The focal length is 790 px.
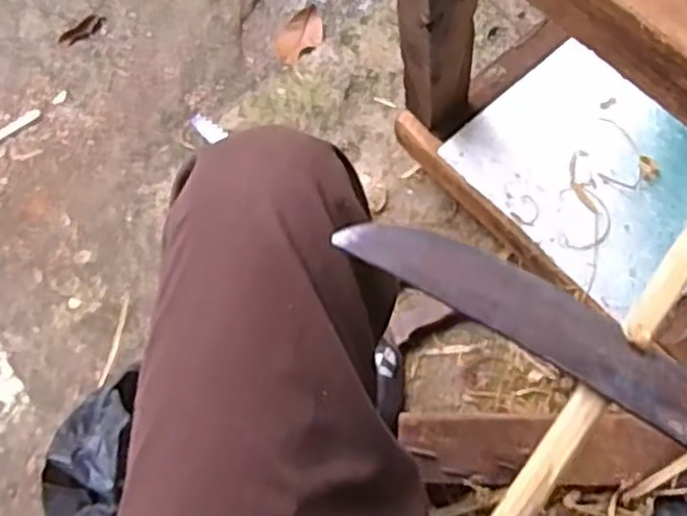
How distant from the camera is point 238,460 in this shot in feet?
1.41

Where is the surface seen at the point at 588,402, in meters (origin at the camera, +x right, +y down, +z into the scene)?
(0.108, 0.062, 0.347)

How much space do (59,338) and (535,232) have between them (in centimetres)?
55.9

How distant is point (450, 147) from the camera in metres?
0.84

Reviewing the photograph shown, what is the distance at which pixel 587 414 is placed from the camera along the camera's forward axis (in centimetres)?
34.6

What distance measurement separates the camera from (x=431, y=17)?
635mm

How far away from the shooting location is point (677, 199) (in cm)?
78.8

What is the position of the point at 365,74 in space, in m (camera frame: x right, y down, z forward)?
(0.031, -0.248, 1.030)

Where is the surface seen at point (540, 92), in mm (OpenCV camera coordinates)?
(223, -188, 850)

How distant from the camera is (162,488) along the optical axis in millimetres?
437

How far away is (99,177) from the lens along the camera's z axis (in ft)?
3.42

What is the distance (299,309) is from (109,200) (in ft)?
2.16

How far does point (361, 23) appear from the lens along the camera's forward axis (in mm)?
1071

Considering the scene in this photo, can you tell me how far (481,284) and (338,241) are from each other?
0.221 ft

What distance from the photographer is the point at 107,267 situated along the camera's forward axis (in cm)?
100.1
